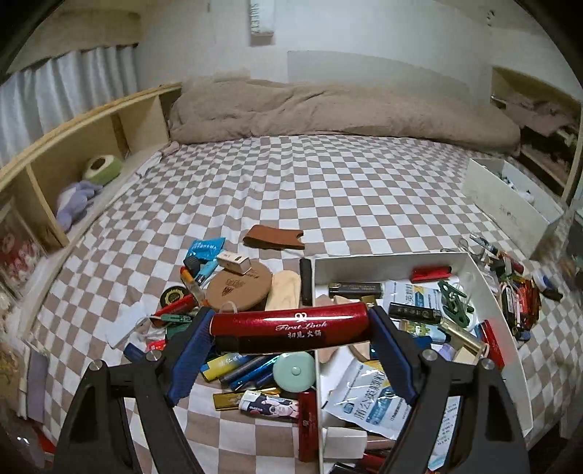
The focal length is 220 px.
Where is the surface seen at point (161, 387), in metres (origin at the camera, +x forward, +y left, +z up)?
(0.054, 0.041, -0.046)

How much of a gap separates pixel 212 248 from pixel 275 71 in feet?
3.623

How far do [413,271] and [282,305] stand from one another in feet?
0.684

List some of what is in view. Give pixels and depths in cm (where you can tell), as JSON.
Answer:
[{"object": "red lighter", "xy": [289, 324], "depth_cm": 10.1}, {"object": "white tray", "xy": [481, 283]}]

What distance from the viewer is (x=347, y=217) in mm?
452

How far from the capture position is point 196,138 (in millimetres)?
846

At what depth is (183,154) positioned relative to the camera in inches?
30.76

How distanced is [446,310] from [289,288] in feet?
0.772

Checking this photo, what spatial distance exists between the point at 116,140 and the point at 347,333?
1.266 meters

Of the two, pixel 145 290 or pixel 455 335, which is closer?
pixel 455 335

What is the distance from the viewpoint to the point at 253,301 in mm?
271

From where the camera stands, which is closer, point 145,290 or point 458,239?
point 145,290

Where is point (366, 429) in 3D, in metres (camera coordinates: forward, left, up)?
(0.150, -0.074, -0.172)

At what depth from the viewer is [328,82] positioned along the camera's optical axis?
96.1cm

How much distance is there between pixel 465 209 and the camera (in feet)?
1.500

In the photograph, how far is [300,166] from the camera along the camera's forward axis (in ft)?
2.074

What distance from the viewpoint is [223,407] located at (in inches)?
7.71

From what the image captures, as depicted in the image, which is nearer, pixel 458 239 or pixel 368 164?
pixel 458 239
